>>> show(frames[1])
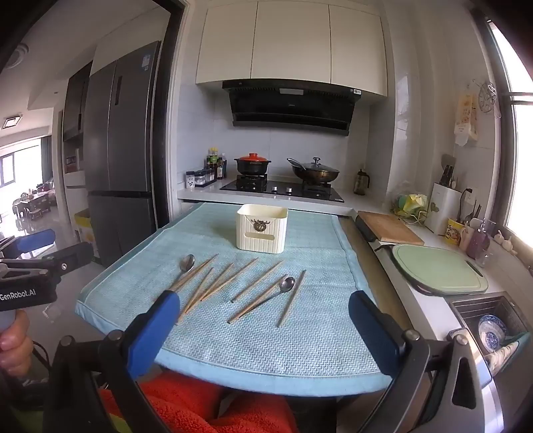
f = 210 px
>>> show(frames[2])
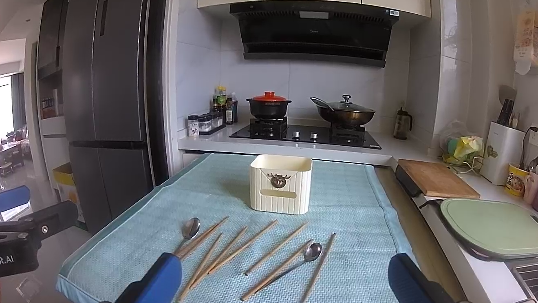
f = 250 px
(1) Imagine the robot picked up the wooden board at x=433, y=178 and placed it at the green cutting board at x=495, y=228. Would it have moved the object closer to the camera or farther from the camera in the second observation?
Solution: closer
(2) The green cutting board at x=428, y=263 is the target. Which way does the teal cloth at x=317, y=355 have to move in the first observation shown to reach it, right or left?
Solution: right
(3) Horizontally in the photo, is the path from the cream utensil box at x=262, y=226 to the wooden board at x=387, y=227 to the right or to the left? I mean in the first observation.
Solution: right
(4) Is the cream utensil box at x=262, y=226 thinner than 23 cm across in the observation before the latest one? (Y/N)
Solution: Y
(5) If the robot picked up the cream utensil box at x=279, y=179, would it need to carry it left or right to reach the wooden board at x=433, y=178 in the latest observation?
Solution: right
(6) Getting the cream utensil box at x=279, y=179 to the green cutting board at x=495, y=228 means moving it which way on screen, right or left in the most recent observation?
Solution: right
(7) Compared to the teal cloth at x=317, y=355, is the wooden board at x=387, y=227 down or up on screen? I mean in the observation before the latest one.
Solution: up
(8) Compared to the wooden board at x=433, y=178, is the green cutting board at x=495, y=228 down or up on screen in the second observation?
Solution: down
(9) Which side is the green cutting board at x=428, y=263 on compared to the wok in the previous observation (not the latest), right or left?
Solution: right
